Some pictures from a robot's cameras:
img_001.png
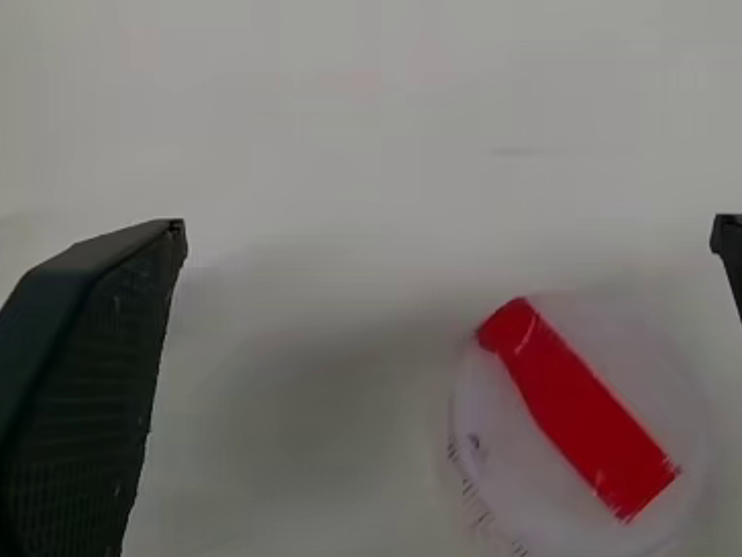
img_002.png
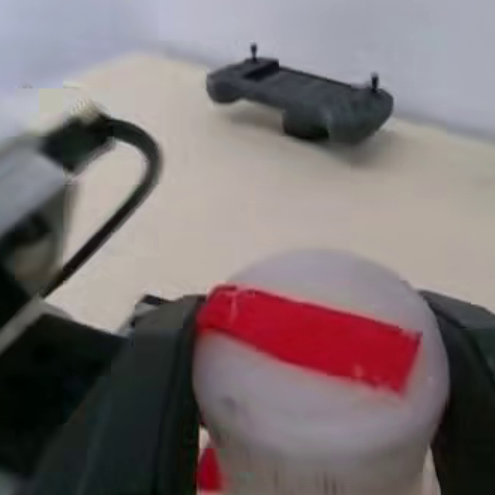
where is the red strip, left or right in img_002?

right

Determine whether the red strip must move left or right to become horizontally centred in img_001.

left

